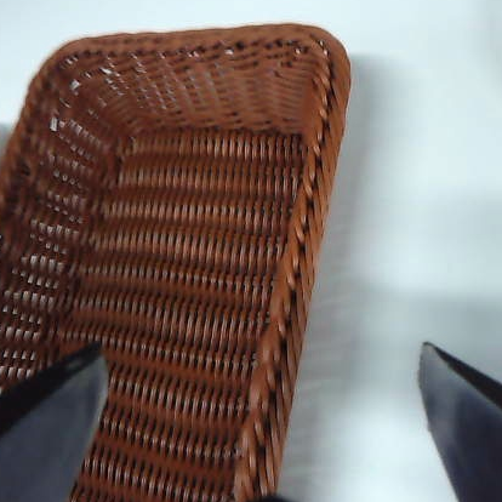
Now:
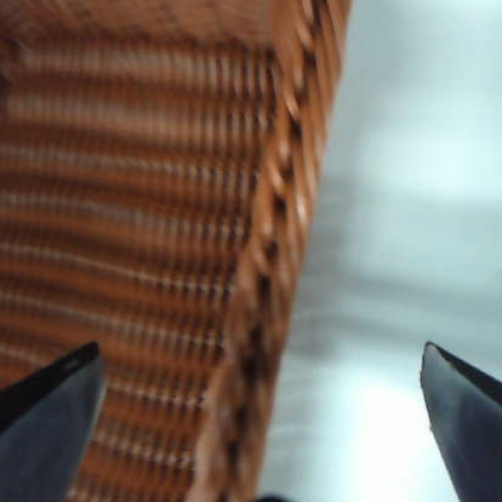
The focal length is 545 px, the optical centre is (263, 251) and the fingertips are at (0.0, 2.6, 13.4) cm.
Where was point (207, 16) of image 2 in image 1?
[261, 117]
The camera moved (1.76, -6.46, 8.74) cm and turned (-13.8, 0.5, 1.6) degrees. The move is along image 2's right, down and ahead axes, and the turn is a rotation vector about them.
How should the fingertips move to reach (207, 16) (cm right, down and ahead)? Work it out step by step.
In image 1: (261, 117)
Lens distortion: small
With the camera's turn undone = (261, 117) rotated by (13.8, -0.5, -1.6) degrees = (250, -34)
Disparity in y = -34 - 16 = -50 px
Pixels from centre = -34 - 251 = -285 px
Depth = (focal length · move down - pixels from centre · move ahead) / disparity = (545 · (-6.46) - (-285) · 8.74) / (-50) = (-3520.7 - (-2490.9)) / (-50) = -1029.8 / (-50) = 20.6 cm
Right of the camera = (x - centre x) · depth / focal length = (207 - 263) · 20.6 / 545 = -2.1 cm
Down from the camera = (y - centre y) · depth / focal length = (16 - 251) · 20.6 / 545 = -8.9 cm
Offset = (right, down, depth) - fingertips = (-2.1, -8.9, 20.6) - (0.0, 2.6, 13.4) = (-2.1, -11.5, 7.2) cm
Is that point where the fingertips would close? no
